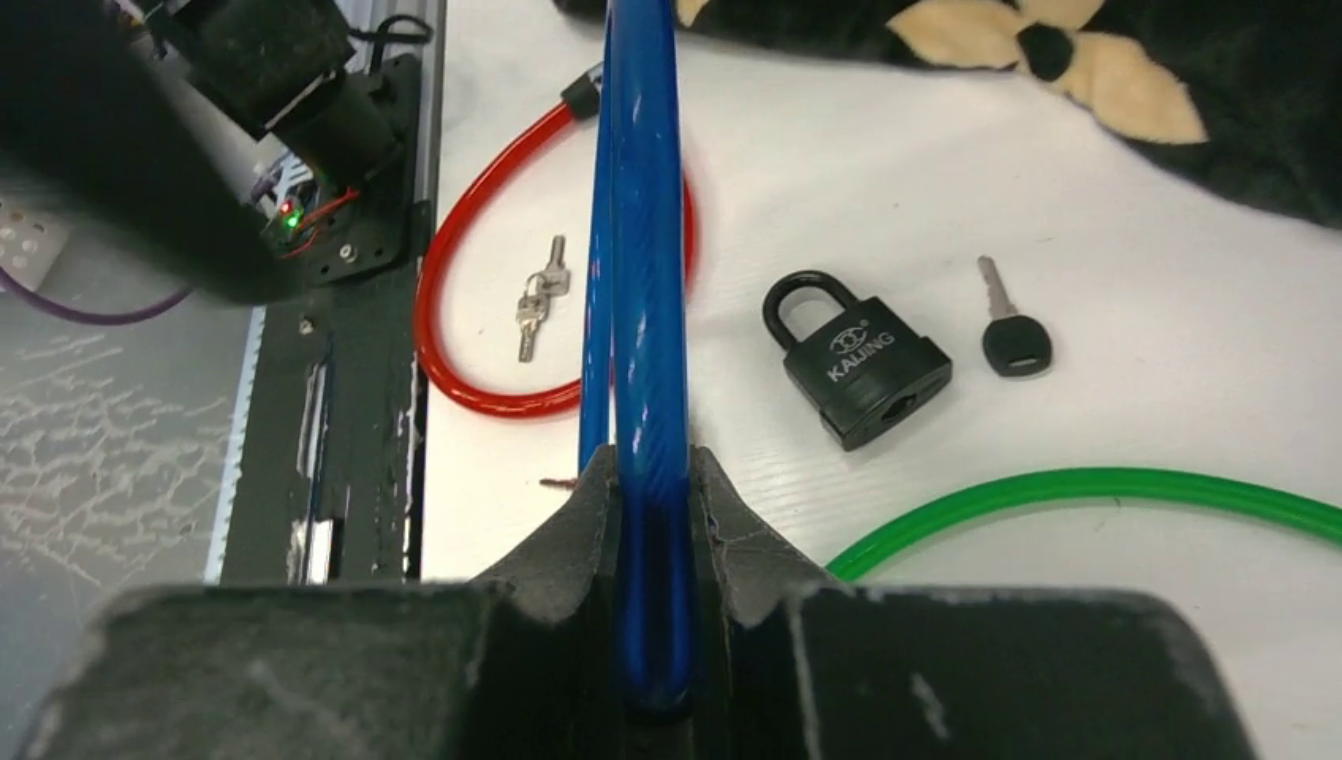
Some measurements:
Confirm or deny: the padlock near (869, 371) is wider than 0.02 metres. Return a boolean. true
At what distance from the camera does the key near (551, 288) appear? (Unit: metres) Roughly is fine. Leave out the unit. 0.39
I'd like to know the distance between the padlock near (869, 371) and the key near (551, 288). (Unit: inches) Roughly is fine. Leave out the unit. 7
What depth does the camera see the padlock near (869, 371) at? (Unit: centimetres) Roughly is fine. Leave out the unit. 29
